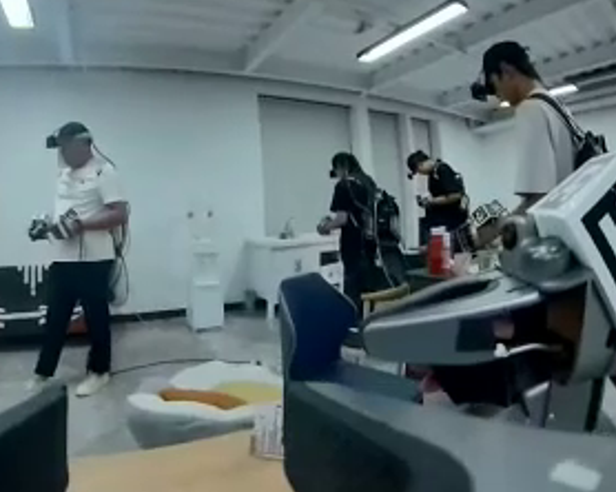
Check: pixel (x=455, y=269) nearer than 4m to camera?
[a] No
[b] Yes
b
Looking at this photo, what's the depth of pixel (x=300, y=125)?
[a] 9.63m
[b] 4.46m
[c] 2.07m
b
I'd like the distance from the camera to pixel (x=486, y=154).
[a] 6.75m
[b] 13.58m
a
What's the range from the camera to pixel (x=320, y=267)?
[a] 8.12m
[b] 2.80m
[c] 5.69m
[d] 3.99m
d
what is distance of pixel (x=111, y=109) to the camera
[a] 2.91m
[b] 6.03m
a
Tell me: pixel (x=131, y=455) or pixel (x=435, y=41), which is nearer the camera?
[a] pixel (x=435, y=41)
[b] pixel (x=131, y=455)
b
